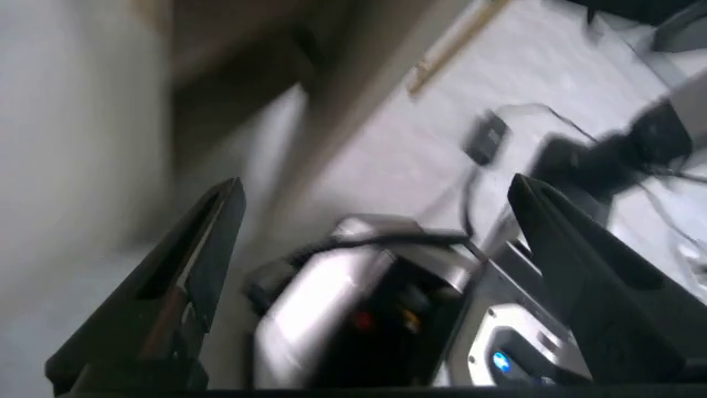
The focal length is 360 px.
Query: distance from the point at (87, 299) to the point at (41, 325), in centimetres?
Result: 7 cm
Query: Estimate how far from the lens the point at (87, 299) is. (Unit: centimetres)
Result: 58 cm
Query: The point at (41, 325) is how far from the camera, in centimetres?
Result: 54 cm
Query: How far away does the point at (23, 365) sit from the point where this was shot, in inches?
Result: 20 in
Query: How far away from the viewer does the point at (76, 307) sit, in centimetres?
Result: 57 cm
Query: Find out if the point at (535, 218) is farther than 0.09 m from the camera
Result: yep
